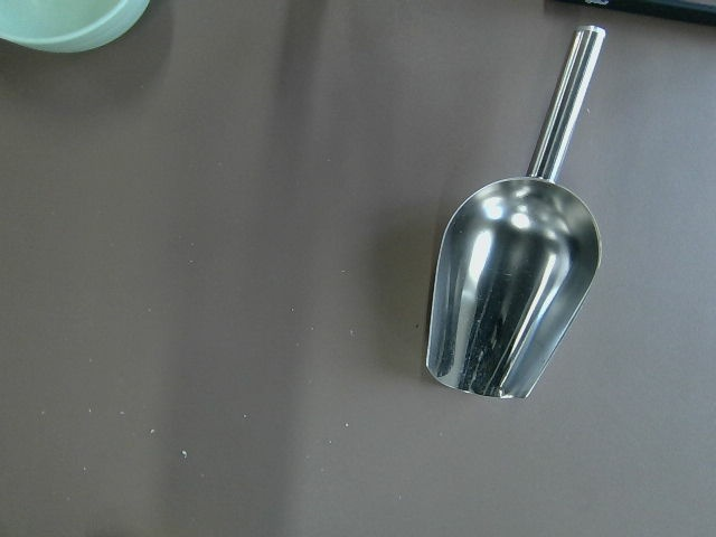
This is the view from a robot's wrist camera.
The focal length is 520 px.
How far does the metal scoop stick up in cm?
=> roughly 5.6 cm
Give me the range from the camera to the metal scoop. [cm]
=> roughly 33.2 cm
